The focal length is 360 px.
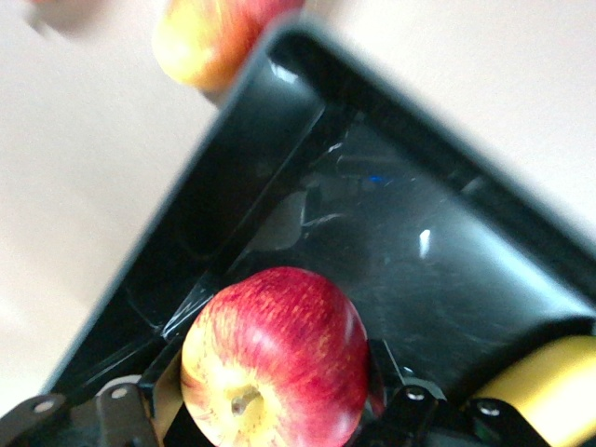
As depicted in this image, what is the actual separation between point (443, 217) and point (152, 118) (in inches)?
8.13

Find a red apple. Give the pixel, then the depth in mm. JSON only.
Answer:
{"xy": [274, 358], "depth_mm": 114}

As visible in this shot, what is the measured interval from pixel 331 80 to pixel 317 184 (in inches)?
2.79

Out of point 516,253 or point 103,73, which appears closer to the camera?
point 516,253

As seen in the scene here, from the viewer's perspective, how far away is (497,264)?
0.21 meters

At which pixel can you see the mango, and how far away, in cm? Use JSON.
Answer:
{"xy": [219, 38], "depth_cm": 18.2}

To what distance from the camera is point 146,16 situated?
24.1 centimetres

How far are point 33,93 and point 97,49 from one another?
0.07 m

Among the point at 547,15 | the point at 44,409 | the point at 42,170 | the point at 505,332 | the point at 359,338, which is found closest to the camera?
the point at 44,409

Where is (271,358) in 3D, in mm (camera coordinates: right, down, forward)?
(-9, 41, 114)

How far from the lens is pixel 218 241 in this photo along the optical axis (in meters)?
0.24

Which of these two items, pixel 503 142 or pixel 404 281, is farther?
pixel 404 281

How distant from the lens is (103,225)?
0.28 m

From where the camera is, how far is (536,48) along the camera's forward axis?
7.47 inches

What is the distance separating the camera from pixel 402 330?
0.764 ft

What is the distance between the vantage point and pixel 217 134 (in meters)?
0.14

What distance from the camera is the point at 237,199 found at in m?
0.21

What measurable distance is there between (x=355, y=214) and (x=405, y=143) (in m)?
0.05

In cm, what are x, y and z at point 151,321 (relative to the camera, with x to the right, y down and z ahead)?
(-9.7, 6.1, 23.3)
